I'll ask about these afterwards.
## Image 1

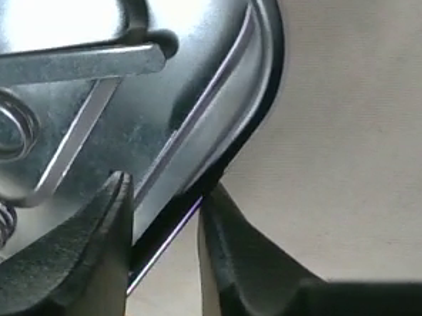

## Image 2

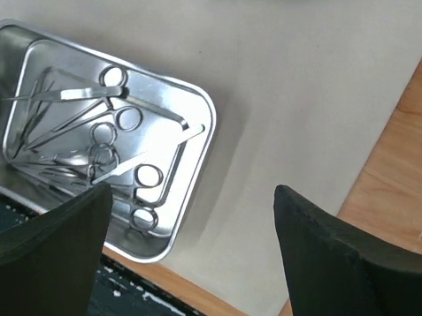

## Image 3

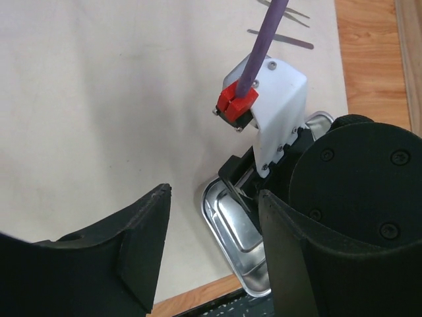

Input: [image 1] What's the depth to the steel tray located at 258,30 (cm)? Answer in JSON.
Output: {"estimate_cm": 14.8}
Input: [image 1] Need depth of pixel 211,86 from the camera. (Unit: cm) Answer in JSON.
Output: {"estimate_cm": 15.8}
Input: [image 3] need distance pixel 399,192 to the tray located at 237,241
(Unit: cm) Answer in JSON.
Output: {"estimate_cm": 27.8}
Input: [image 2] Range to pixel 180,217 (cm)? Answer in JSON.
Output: {"estimate_cm": 28.5}
